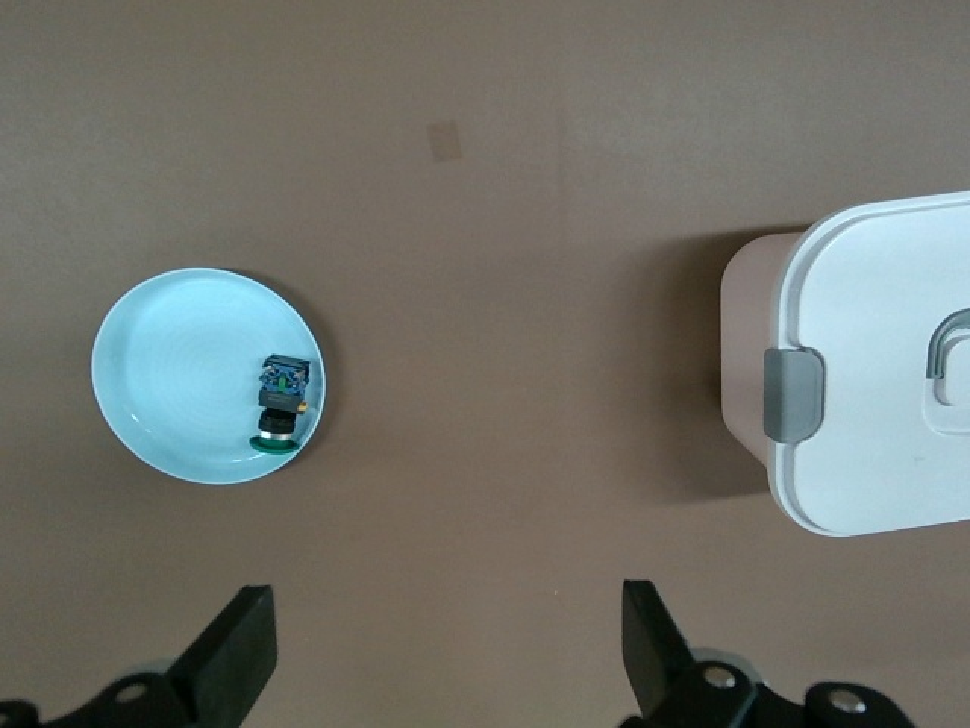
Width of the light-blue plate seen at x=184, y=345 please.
Probably around 183mm.

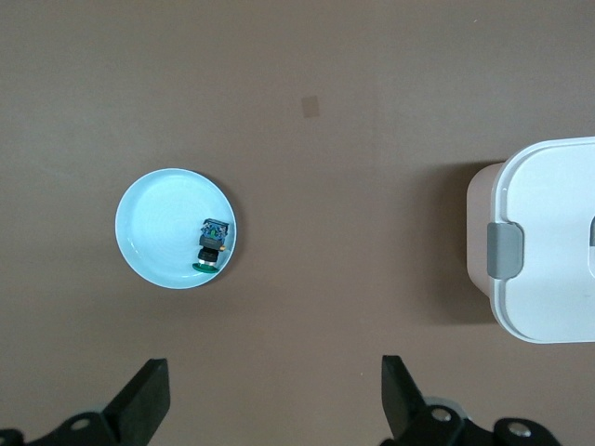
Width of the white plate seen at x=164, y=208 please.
Probably around 181mm.

